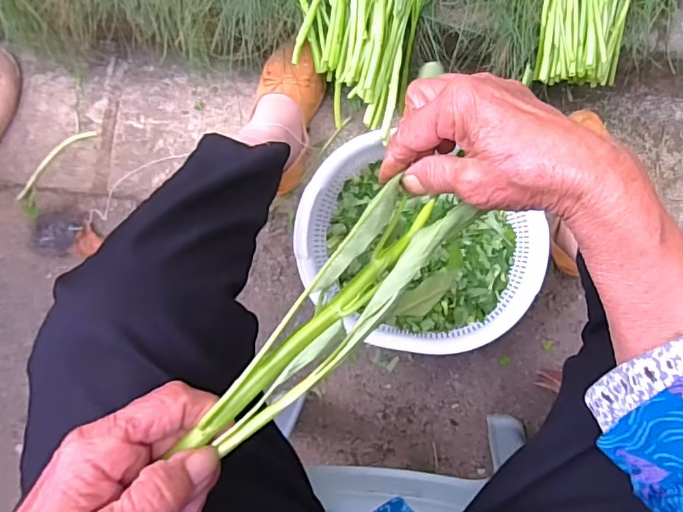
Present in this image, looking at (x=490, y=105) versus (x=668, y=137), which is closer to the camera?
(x=490, y=105)

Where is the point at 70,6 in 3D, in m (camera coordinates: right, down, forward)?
(-0.340, -0.330, 0.698)

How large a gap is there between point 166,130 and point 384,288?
2.081ft

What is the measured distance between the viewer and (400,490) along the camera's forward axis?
1.535 ft

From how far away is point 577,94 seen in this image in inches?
28.38

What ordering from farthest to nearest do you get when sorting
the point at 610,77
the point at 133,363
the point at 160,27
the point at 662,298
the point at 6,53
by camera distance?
the point at 6,53
the point at 160,27
the point at 610,77
the point at 133,363
the point at 662,298

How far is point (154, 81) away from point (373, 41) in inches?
14.92

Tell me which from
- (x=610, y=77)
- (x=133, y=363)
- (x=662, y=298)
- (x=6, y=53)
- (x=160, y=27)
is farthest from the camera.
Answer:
(x=6, y=53)

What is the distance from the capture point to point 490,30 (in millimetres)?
589

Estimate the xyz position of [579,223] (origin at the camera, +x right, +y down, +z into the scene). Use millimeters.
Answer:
(120, -16, 235)

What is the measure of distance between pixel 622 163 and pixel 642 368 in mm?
103

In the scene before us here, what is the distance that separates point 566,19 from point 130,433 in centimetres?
59.8

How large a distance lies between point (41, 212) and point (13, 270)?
88 mm

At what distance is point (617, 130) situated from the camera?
71.4cm

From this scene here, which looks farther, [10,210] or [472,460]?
[10,210]

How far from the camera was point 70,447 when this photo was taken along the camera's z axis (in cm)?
26.5

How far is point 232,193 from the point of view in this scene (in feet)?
1.612

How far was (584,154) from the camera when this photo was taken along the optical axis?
22.4 cm

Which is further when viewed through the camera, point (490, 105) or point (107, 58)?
point (107, 58)

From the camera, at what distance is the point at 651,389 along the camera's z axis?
23.5cm

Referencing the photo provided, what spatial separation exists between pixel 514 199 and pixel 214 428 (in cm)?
19.0

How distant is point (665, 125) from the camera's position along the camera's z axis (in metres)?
0.701

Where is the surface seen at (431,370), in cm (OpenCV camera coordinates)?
(13.9, 16.3, 75.2)
